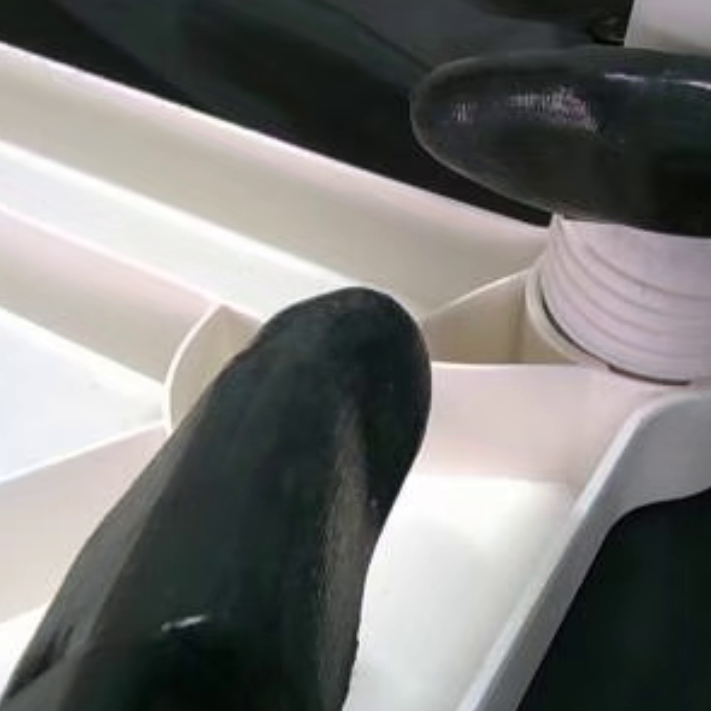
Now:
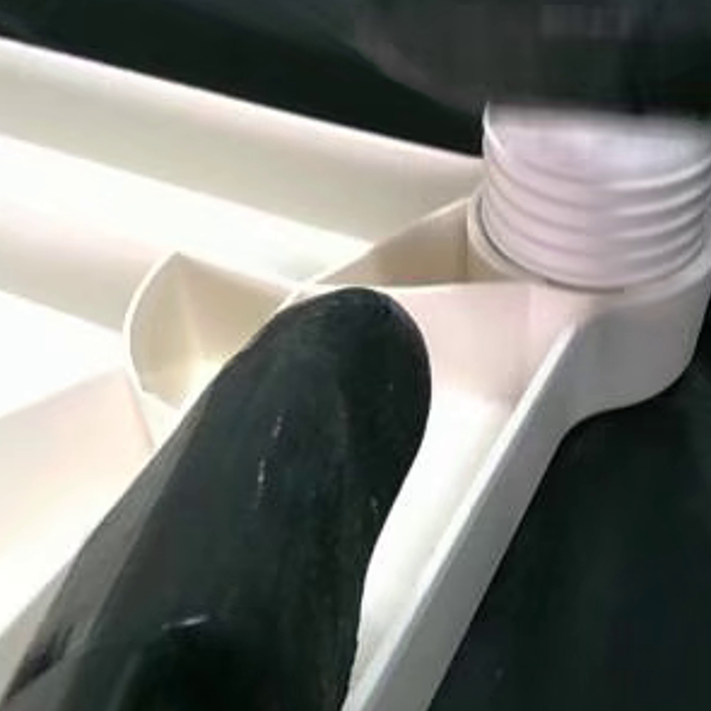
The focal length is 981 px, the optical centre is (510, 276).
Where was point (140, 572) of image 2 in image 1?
on the gripper
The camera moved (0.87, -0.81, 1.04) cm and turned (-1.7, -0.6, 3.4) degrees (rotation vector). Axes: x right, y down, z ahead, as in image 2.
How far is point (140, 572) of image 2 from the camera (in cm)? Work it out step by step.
Same point in image 1: it moves with the camera, so can't triangulate
Estimated depth ≈ 5.9 cm
